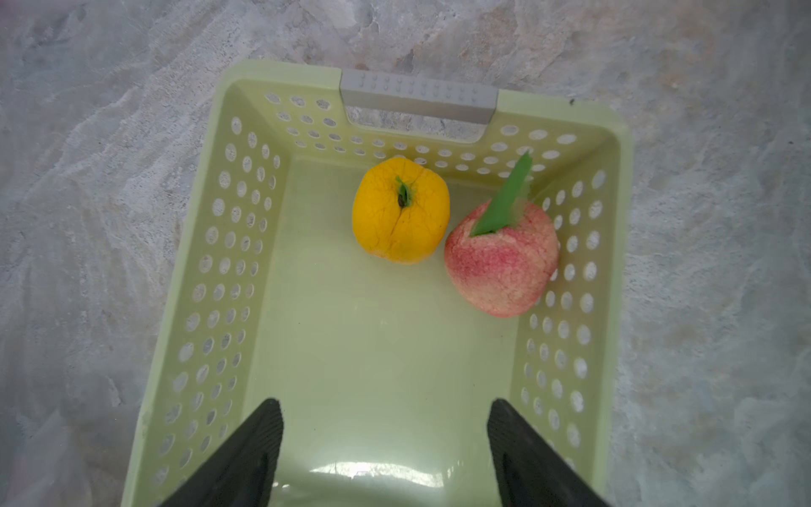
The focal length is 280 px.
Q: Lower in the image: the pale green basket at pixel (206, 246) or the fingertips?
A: the fingertips
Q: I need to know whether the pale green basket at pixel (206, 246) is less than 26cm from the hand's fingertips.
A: yes
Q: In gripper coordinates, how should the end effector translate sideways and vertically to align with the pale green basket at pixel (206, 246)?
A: 10.2cm to the left, 2.1cm up
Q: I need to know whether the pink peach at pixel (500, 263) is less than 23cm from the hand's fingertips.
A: yes
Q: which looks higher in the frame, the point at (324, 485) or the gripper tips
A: the gripper tips
